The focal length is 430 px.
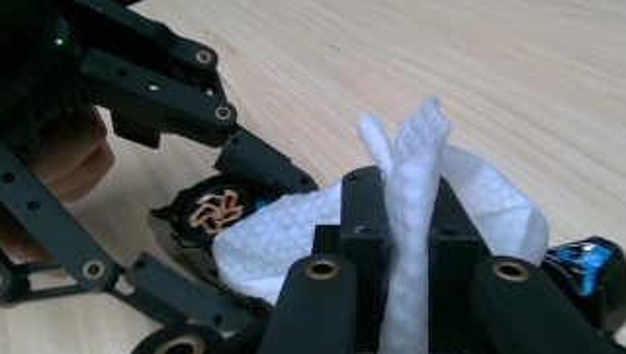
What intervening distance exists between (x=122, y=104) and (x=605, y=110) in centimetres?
23.7

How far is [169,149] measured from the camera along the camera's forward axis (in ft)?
0.857

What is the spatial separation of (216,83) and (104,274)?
0.075 m

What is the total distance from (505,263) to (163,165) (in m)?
0.220

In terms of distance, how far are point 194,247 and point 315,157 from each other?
10.5 centimetres

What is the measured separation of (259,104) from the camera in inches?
10.92

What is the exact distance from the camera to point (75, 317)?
7.62 inches

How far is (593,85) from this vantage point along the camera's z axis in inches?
9.29

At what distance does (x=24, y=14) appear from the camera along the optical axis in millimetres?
130

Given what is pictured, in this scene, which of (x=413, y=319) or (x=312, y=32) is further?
(x=312, y=32)

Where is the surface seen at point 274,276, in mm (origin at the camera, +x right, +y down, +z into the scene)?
(-9, 23, 101)

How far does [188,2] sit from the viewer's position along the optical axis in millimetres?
408

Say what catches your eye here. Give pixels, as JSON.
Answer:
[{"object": "car", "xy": [587, 274]}]

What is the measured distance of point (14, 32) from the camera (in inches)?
5.09

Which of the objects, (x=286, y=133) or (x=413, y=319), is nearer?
(x=413, y=319)

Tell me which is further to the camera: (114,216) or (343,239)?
(114,216)

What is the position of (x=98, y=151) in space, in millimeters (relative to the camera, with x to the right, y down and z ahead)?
(-90, -11, 185)

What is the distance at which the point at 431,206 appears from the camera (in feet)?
0.285
